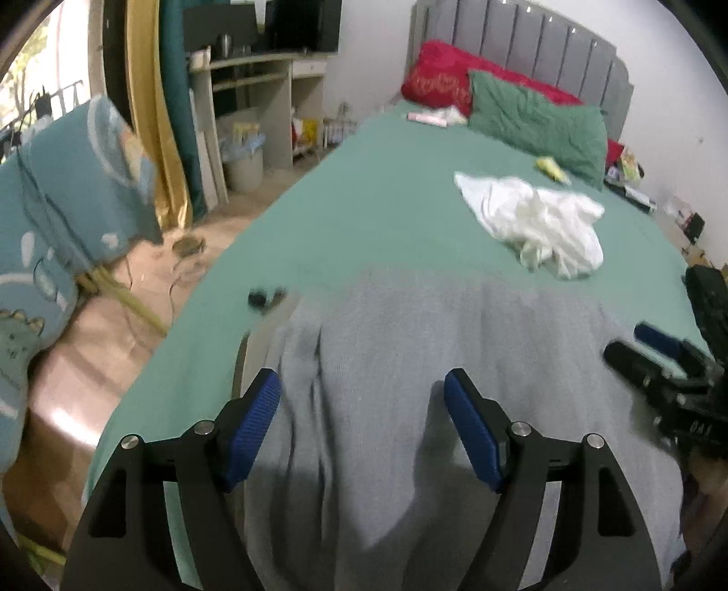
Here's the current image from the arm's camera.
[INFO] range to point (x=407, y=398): 11.4 centimeters.
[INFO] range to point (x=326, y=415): 10.9 centimeters.
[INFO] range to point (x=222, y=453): 6.0 centimeters.
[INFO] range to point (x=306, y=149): 144.5 centimeters.
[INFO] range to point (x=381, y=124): 72.2 centimeters.
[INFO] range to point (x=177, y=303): 84.1 centimeters.
